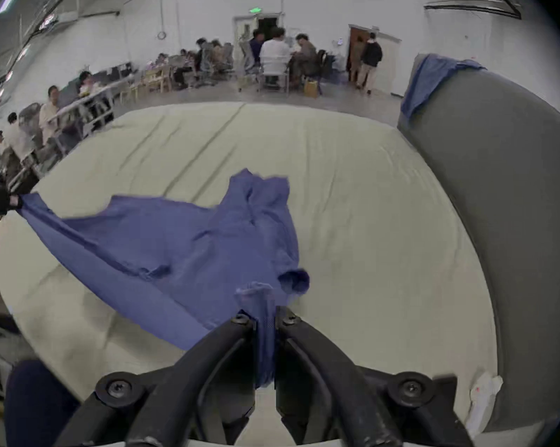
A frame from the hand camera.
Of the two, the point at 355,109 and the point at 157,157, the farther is the point at 355,109.
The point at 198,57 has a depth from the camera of 319.7 cm.
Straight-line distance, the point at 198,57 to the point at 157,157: 454.4 cm.
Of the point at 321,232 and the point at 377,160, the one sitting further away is the point at 377,160.
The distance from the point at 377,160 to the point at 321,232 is 44.7 cm.
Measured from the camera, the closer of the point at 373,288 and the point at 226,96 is the point at 373,288.
